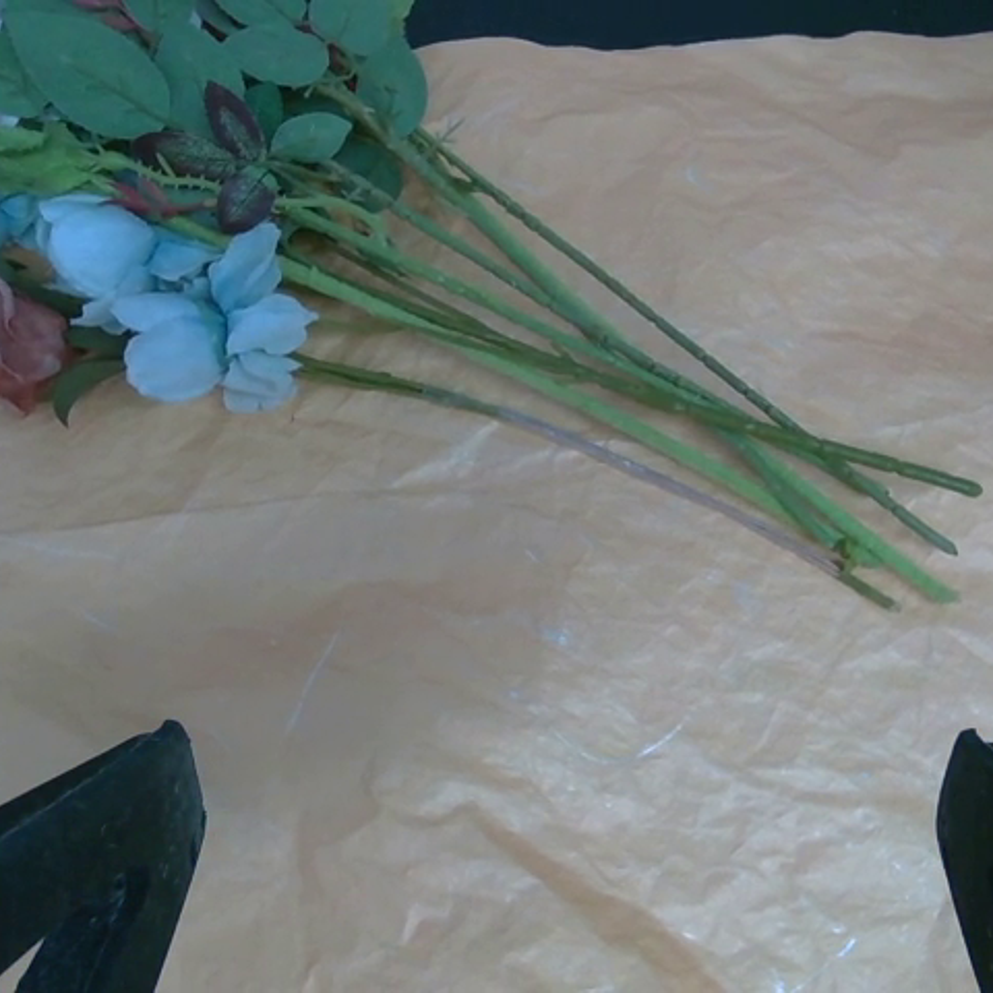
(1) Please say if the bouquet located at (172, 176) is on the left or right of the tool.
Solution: left
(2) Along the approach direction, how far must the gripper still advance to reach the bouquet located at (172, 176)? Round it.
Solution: 0.25 meters in the pointing direction.
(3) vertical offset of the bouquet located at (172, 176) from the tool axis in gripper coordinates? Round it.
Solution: The gripper should go 0.05 meters up.
